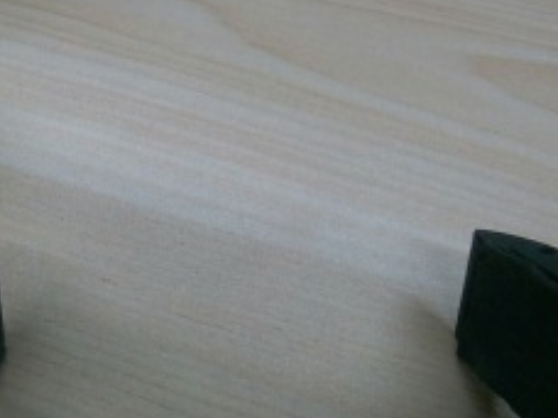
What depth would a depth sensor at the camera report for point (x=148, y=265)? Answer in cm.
10.4 centimeters
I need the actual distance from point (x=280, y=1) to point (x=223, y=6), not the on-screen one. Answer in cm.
1.6 centimeters
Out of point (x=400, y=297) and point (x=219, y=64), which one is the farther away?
Point (x=219, y=64)
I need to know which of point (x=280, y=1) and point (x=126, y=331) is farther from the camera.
Point (x=280, y=1)
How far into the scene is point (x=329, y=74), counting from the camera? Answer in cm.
13.6 centimeters
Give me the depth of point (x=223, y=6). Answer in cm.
14.4 centimeters
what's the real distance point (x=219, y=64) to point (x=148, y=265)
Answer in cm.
5.7 centimeters
